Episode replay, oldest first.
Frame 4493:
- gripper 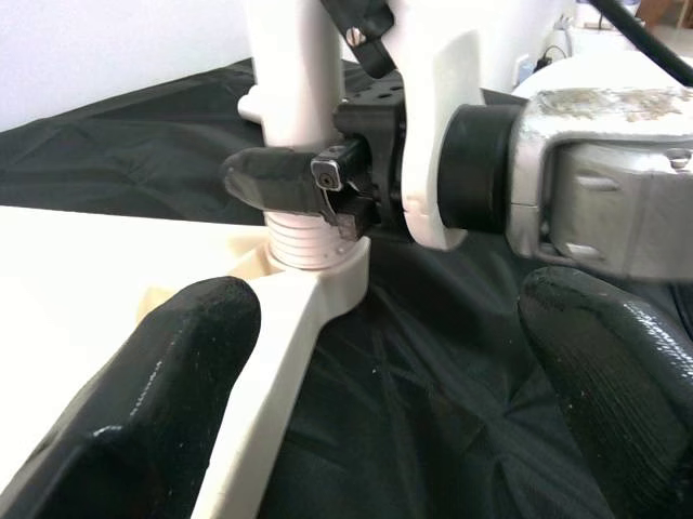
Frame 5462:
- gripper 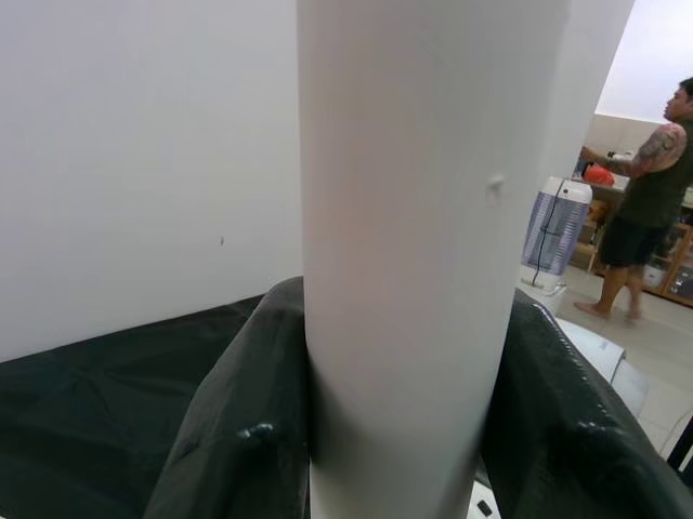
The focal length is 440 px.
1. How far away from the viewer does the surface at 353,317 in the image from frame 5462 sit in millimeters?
Estimated at 59 mm.
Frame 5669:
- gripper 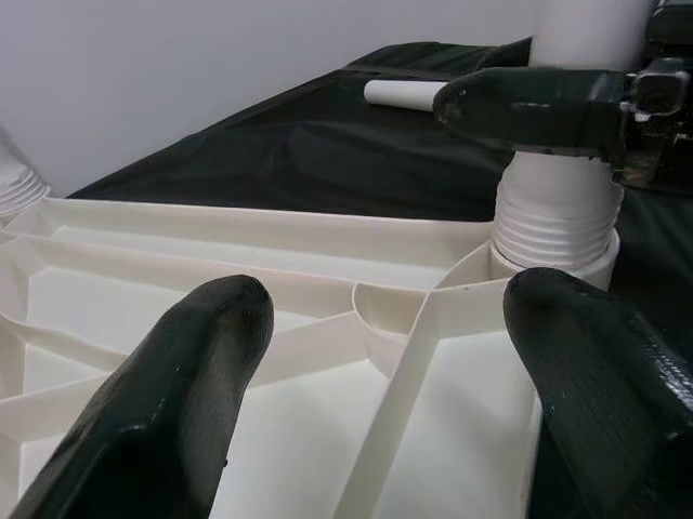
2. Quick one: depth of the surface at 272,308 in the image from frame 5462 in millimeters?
Somewhere near 70 mm.
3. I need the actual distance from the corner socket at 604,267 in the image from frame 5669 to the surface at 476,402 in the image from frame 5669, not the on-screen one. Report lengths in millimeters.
Approximately 82 mm.
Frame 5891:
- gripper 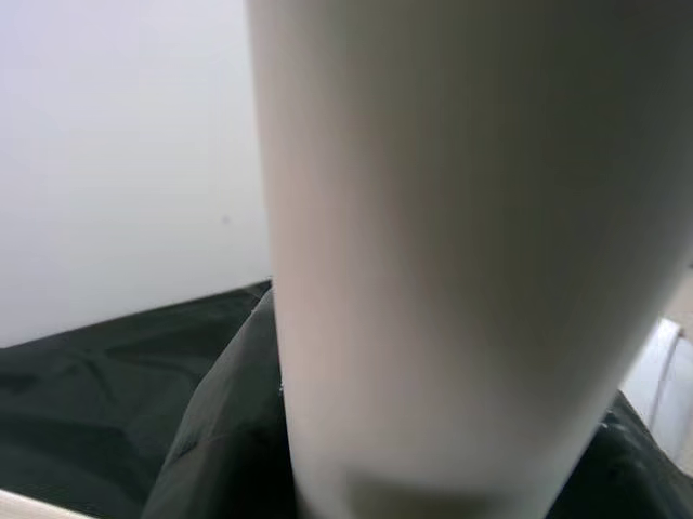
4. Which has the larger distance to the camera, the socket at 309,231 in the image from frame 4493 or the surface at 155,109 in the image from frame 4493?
I think the surface at 155,109 in the image from frame 4493.
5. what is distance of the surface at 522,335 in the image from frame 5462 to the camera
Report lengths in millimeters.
Roughly 67 mm.
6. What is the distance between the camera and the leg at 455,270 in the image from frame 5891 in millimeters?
Roughly 50 mm.
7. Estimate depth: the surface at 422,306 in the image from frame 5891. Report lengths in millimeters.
Its depth is about 53 mm.
